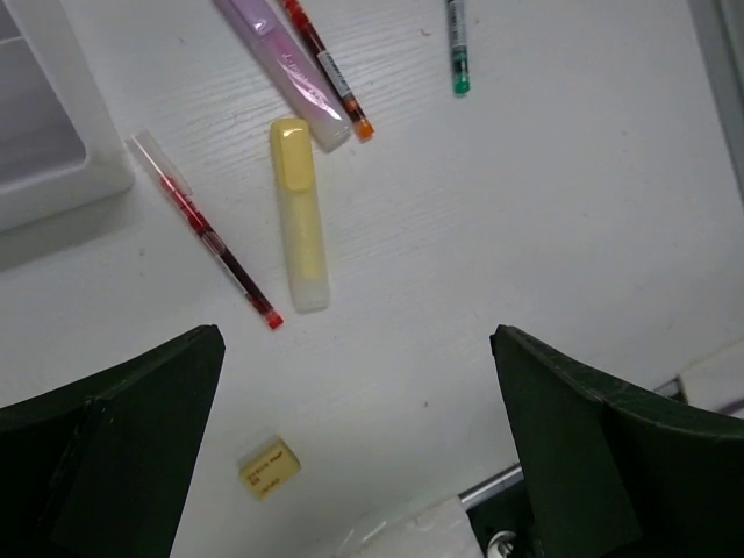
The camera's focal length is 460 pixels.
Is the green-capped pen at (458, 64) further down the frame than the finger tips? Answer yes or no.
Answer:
No.
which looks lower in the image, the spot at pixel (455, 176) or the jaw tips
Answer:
The jaw tips.
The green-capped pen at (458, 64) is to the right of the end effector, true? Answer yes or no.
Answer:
Yes.
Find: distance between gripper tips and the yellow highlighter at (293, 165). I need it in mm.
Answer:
162 mm.
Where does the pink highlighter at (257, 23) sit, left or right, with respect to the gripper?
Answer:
Left.
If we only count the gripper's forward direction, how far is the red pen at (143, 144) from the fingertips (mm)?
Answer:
154 mm.
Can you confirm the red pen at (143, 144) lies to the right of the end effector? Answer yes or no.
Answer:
No.
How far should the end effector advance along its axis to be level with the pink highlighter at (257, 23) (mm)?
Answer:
211 mm.
